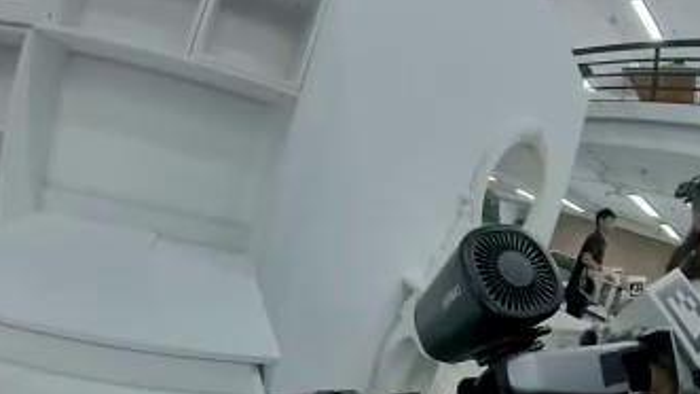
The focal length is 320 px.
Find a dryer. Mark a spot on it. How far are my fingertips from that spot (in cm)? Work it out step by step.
Where the fingertips would meet: at (356, 380), depth ≈ 11.0 cm
Dryer: at (489, 293), depth ≈ 17.6 cm
Ahead = object depth − fingertip depth = 17.6 − 11.0 = 6.6 cm
Right of the fingertips ≈ 8.4 cm
Down from the fingertips ≈ -1.8 cm
Straight-line distance = √(ahead² + right² + down²) = √(6.6² + 8.4² + (-1.8)²) = 10.8 cm
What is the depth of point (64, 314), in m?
0.437
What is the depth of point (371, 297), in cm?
135.0
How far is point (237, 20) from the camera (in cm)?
87.5
